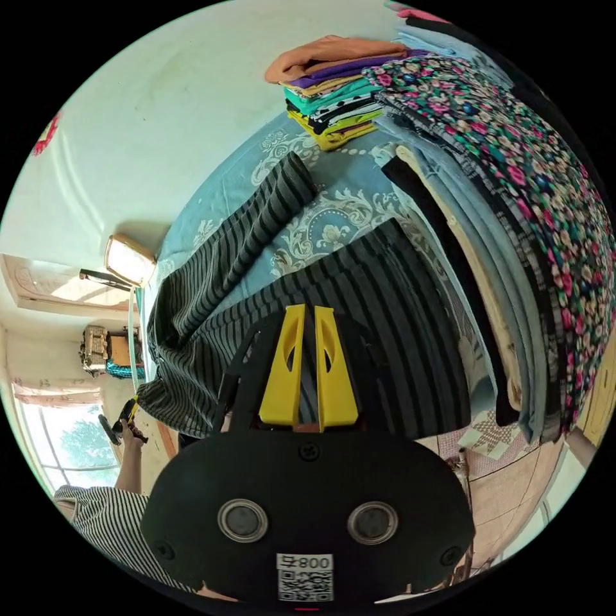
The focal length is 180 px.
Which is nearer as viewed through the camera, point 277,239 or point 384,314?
point 384,314

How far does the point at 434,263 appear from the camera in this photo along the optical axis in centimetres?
17.3

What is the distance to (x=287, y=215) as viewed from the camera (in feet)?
0.869

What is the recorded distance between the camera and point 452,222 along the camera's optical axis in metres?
0.116

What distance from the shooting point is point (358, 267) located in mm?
210

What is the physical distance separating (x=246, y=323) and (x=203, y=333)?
0.144 meters

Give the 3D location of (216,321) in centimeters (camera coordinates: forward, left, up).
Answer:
(33.4, 19.0, -1.4)

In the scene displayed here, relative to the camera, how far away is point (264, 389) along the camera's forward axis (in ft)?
0.225

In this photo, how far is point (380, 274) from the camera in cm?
19.6

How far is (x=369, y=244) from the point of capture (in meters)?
0.204

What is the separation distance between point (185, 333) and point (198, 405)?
182 millimetres

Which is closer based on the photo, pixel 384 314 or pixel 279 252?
pixel 384 314

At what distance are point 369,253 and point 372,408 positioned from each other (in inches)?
7.34

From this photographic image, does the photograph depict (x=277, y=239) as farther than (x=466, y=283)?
Yes

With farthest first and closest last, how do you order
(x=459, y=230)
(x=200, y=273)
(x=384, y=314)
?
(x=200, y=273), (x=384, y=314), (x=459, y=230)

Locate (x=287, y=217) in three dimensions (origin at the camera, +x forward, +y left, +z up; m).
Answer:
(0.270, 0.037, 0.159)

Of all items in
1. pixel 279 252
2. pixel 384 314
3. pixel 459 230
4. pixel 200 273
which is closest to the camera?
pixel 459 230

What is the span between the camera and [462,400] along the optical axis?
136mm

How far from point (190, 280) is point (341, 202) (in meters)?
0.445

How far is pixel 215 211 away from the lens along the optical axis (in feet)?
1.392

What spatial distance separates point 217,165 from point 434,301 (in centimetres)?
78.1

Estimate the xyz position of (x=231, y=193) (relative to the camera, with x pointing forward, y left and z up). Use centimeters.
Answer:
(39.3, 21.4, 32.7)

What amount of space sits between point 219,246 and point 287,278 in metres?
0.213
